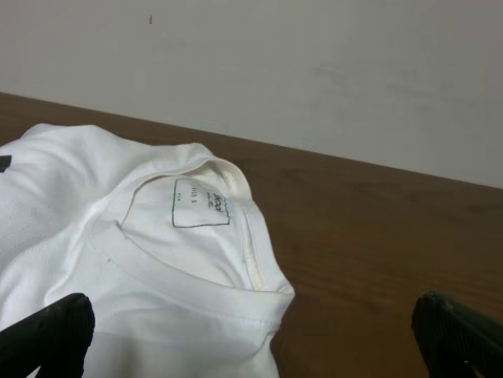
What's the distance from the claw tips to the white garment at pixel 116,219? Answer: I estimate 15.8 centimeters.
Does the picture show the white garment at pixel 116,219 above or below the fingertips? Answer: The white garment at pixel 116,219 appears above the fingertips in the picture.
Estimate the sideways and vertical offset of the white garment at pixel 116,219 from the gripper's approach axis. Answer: Go 9.1 centimeters to the left and 4.5 centimeters down.
